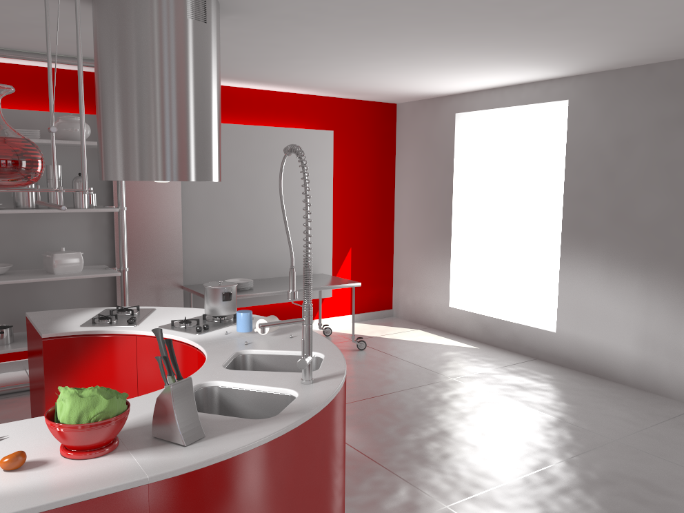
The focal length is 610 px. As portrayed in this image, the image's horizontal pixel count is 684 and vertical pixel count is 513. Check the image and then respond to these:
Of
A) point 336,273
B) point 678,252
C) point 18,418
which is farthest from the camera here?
point 336,273

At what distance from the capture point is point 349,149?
7.03m

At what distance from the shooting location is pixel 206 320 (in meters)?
3.41

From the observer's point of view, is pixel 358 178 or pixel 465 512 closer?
pixel 465 512

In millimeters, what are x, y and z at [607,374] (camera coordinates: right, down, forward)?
(2274, 1006, 5219)

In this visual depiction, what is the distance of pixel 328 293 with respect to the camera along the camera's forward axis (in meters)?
6.71

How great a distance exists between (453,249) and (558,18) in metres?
3.48

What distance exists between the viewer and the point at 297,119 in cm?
660

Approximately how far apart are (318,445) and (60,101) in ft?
14.5

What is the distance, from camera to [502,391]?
4.91 meters

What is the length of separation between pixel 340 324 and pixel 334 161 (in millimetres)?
1897

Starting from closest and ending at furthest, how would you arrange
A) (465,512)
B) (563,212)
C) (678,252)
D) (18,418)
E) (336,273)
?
1. (465,512)
2. (18,418)
3. (678,252)
4. (563,212)
5. (336,273)

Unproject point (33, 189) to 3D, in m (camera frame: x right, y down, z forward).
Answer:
(-0.78, -0.17, 1.56)

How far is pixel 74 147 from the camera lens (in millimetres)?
5119

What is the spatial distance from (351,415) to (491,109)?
350 cm

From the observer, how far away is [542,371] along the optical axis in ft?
17.9

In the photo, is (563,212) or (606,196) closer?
(606,196)

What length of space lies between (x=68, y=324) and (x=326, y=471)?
1.83 m

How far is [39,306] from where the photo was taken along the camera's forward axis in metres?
5.10

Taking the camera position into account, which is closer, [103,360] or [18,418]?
[103,360]

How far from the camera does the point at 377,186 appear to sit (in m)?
7.30

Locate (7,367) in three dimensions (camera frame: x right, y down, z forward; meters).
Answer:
(-2.88, 0.96, 5.27)

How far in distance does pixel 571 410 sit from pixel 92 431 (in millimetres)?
3760
